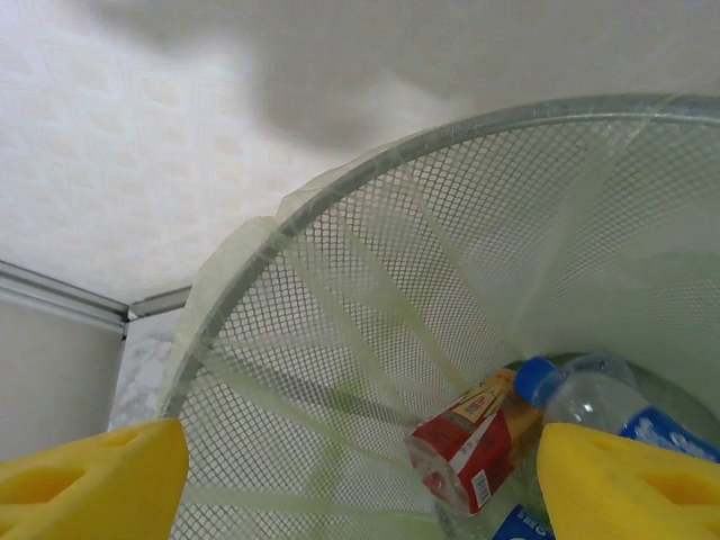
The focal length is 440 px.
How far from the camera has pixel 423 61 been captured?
0.314m

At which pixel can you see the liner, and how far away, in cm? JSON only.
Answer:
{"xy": [242, 259], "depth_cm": 17.8}

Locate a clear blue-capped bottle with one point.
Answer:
(585,394)

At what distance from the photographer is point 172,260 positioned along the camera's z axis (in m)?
0.589

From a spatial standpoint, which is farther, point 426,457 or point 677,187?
point 426,457

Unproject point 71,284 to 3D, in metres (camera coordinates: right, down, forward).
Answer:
(-0.434, 0.016, 0.661)

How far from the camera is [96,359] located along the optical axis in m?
0.707

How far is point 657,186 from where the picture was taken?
0.137 meters

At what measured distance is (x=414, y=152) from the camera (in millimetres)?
161

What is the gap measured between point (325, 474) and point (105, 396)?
24.10 inches

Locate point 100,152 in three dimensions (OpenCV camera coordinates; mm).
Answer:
(-230, -108, 390)

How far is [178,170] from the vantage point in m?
0.417

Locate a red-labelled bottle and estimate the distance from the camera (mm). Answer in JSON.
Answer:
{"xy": [467, 439], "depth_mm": 283}

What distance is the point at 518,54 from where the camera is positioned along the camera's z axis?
31.1cm

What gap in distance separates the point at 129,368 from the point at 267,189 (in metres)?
0.384

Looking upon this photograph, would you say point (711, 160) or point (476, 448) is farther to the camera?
point (476, 448)

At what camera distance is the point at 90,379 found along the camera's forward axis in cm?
69.0

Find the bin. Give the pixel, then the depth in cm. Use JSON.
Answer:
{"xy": [338, 180], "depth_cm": 17.1}

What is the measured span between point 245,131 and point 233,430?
0.264 metres

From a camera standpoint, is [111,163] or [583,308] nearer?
[583,308]

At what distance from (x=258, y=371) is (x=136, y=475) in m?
0.121
